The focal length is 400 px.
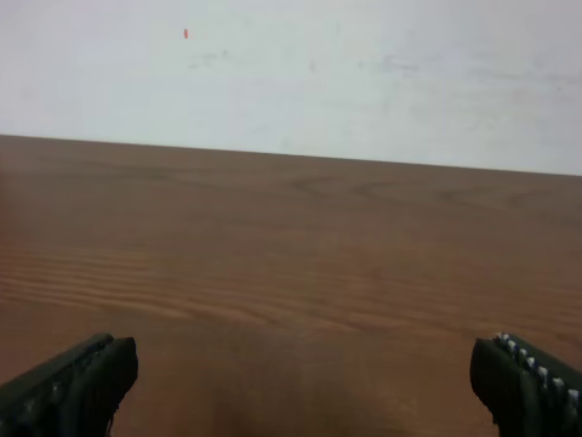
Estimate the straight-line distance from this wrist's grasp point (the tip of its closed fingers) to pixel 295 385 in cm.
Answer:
19.6

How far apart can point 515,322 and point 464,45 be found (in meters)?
0.37

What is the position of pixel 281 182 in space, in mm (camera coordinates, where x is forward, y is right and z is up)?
(533, -12, 48)

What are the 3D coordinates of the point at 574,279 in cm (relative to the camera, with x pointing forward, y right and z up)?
(37.8, 28.3, -6.1)

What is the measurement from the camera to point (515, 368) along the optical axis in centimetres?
8.1

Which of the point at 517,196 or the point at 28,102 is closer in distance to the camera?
the point at 517,196

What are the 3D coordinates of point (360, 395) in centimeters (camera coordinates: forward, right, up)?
(26.8, 4.8, -12.1)

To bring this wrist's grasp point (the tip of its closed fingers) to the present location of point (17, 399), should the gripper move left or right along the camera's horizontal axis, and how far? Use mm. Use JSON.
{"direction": "left", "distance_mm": 47}

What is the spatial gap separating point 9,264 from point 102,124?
12.17 inches

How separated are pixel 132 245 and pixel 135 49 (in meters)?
0.31

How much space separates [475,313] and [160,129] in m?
0.51

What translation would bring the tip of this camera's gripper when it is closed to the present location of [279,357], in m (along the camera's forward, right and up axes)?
(0.198, -0.012, -0.069)

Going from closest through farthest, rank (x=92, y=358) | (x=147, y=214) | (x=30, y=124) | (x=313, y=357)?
(x=92, y=358), (x=313, y=357), (x=147, y=214), (x=30, y=124)

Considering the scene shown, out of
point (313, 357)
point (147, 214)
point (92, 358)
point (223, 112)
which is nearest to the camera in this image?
point (92, 358)

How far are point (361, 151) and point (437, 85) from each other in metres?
0.14

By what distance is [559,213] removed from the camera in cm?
49.1

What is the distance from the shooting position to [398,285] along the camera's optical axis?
36.4 centimetres

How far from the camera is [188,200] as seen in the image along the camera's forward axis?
1.589ft

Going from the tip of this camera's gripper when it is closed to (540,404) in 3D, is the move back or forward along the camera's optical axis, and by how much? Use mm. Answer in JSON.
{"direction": "back", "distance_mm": 22}

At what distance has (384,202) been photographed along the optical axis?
0.50 meters

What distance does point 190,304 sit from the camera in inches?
13.27

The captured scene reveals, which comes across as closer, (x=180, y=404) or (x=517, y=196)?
(x=180, y=404)

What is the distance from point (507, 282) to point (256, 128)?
15.71 inches

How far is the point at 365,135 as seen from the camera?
0.59 metres

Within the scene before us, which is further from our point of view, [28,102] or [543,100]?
[28,102]

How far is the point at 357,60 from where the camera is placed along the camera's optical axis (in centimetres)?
53.4

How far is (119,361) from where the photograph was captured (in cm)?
9.6
